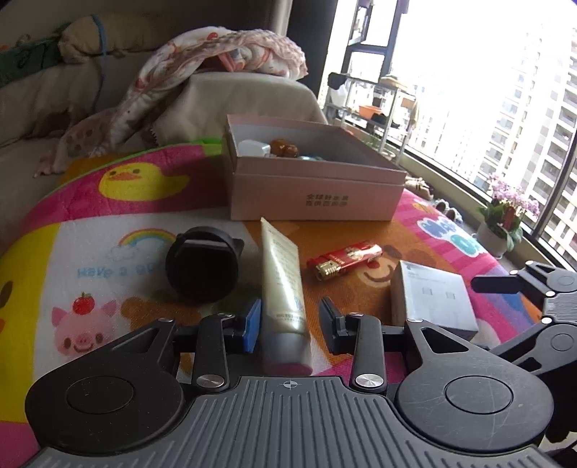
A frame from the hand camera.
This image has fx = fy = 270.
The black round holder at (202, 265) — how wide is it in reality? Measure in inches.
1.9 inches
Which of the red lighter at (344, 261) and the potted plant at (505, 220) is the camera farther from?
the potted plant
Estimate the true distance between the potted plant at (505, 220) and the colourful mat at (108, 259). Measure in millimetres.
1886 millimetres
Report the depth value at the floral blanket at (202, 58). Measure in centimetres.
40.5 centimetres
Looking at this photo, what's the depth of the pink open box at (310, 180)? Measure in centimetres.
26.4 centimetres
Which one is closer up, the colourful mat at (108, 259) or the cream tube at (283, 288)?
the cream tube
